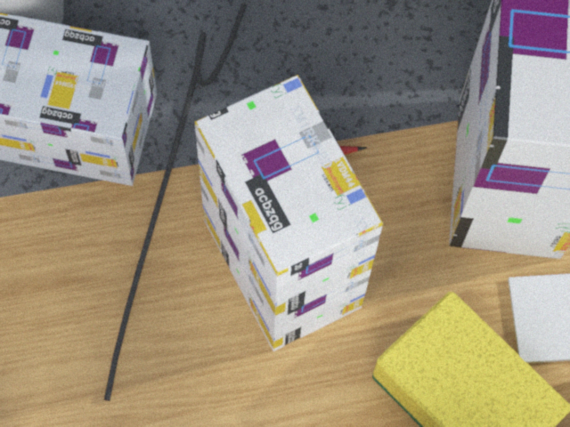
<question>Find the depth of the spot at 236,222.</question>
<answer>~29.5 inches</answer>
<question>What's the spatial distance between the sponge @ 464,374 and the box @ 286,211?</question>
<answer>~6.5 inches</answer>
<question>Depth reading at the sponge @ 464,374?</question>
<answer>~31.4 inches</answer>
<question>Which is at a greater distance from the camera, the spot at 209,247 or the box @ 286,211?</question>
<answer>the spot at 209,247</answer>
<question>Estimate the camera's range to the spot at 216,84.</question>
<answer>~35.6 inches</answer>
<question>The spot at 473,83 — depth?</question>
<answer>~32.7 inches</answer>
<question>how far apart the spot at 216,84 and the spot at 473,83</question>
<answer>~6.9 inches</answer>
